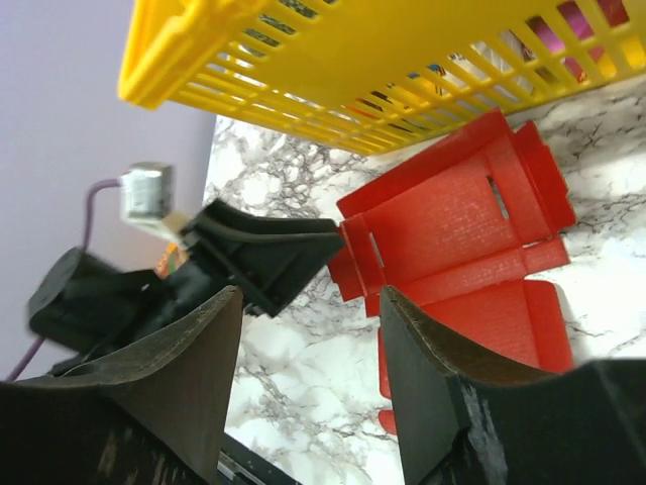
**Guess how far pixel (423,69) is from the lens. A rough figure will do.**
25 centimeters

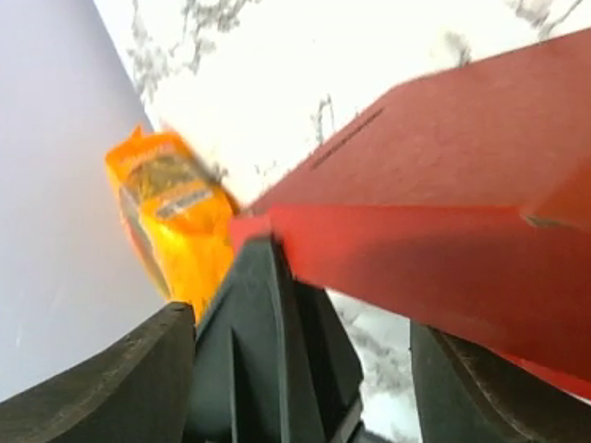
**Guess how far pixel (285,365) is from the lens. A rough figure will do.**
20 centimeters

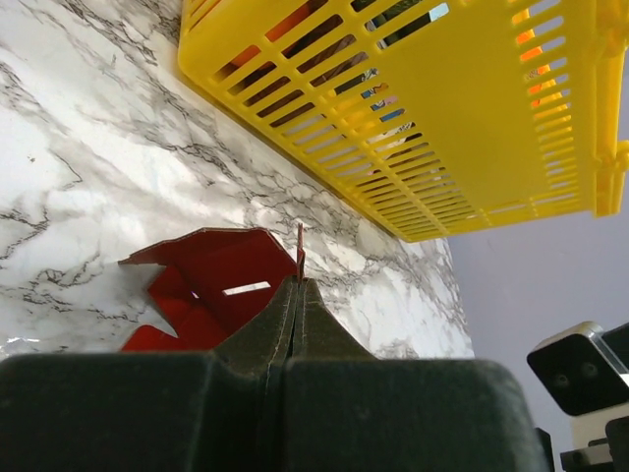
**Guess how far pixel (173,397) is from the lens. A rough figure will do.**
3 centimeters

